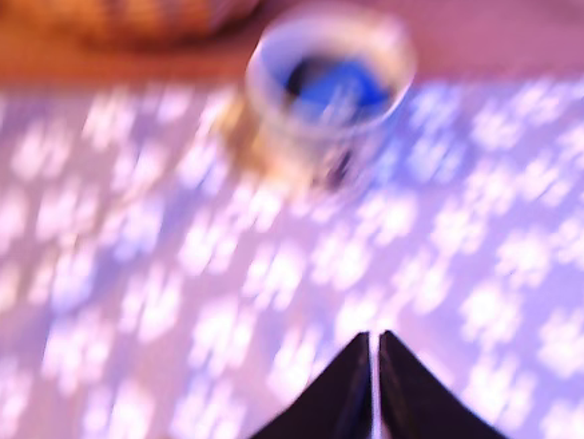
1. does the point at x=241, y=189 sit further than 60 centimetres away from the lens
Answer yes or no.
No.
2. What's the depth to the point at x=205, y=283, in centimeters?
33.4 centimetres.
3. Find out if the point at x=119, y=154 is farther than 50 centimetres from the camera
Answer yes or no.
No.
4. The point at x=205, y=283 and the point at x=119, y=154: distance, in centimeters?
10.2 centimetres.
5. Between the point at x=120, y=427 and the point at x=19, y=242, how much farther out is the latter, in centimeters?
5.1 centimetres.
